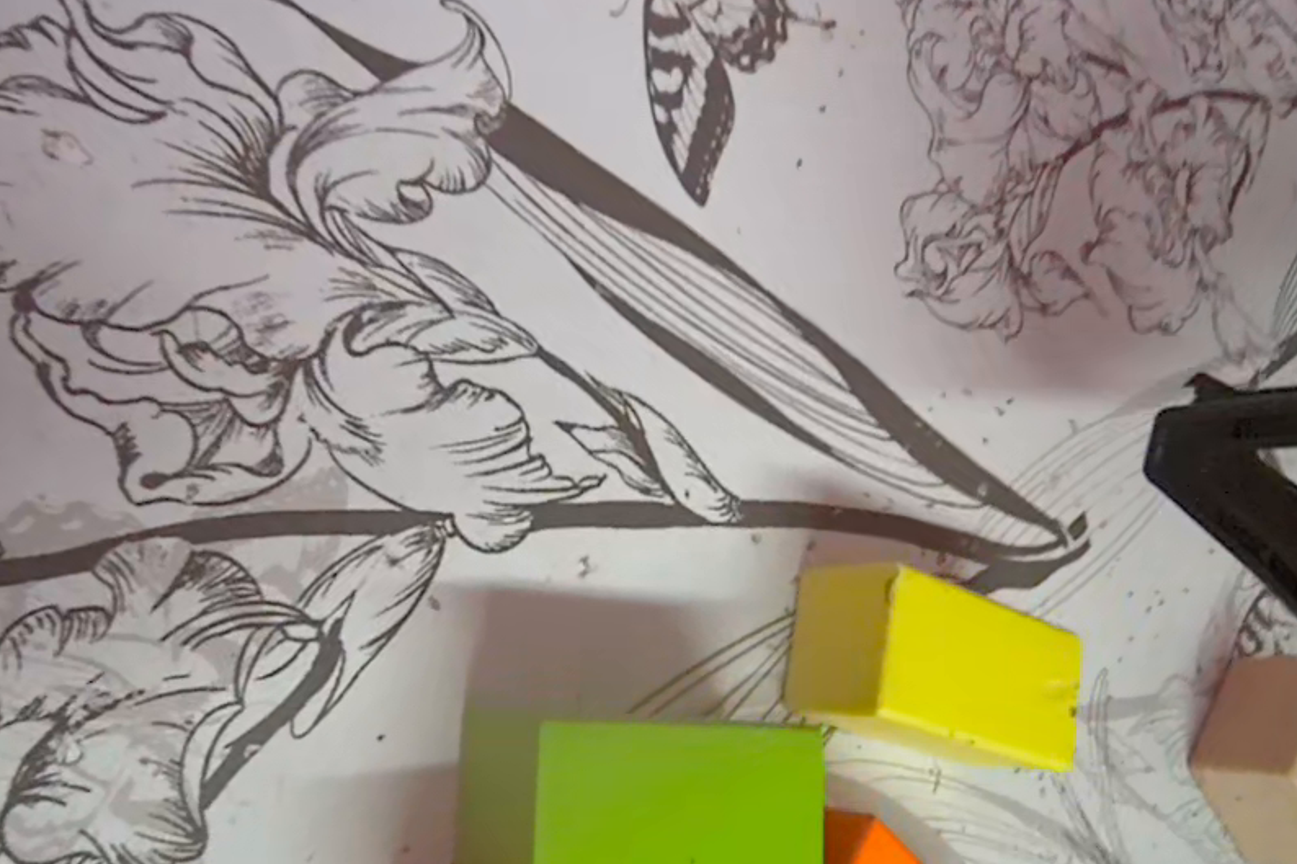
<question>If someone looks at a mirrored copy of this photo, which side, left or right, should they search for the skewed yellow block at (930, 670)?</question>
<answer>left</answer>
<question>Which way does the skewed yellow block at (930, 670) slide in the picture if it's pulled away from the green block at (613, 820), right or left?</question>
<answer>right</answer>
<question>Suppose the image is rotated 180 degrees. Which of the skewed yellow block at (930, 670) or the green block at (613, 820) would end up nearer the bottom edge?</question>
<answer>the skewed yellow block</answer>
